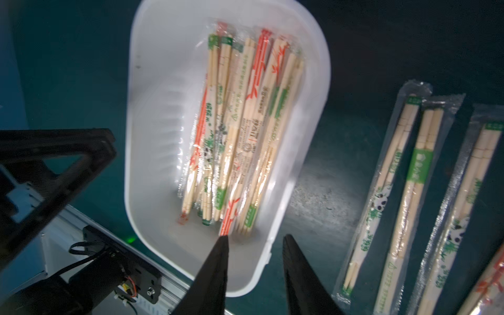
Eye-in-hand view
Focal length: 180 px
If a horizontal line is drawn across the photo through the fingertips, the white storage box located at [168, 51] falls above it.
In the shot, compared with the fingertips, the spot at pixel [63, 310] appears lower.
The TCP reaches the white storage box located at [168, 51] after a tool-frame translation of 3.3 inches left, 3.6 inches up and 5.3 inches forward.
